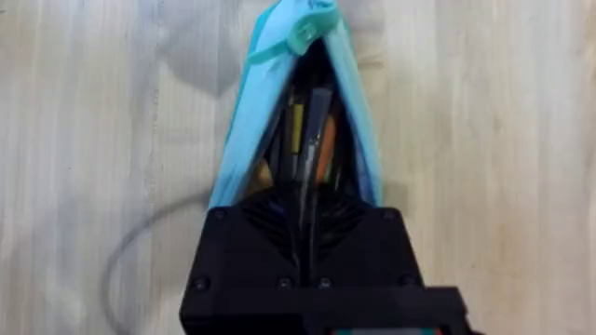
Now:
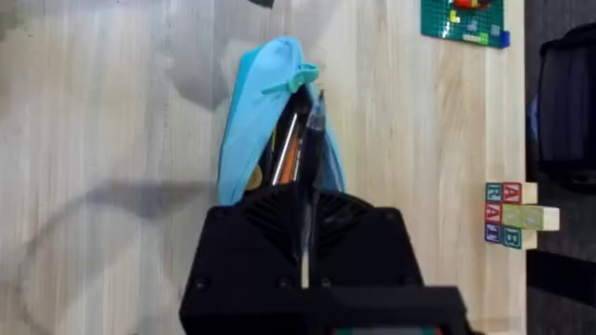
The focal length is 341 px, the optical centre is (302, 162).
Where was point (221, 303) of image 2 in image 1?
on the gripper
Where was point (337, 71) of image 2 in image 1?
[405, 32]
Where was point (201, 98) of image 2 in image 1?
[202, 80]
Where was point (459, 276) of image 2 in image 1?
out of view
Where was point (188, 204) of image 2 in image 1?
[182, 224]
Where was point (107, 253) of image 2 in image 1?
[79, 283]
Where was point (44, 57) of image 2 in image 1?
[15, 36]
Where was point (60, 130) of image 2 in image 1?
[31, 126]
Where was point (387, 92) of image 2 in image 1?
[491, 62]
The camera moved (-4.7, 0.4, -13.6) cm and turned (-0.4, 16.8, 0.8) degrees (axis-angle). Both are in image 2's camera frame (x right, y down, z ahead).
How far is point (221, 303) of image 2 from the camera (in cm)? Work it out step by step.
In image 1: it moves with the camera, so can't triangulate
Depth ≈ 10.8 cm
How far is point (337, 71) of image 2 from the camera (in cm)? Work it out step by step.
In image 1: (405, 32)
Lens distortion: small
With the camera's turn undone = (405, 32) rotated by (0.4, -16.8, -0.8) degrees = (300, 34)
Parallax in x = 300 - 337 = -37 px
Pixels from centre = 300 - 302 = -2 px
Depth = (focal length * move right - pixels from centre * move ahead) / parallax = (341 * (-4.7) - (-2) * (-13.6)) / (-37) = (-1602.7 - 27.2) / (-37) = -1629.9 / (-37) = 44.1 cm
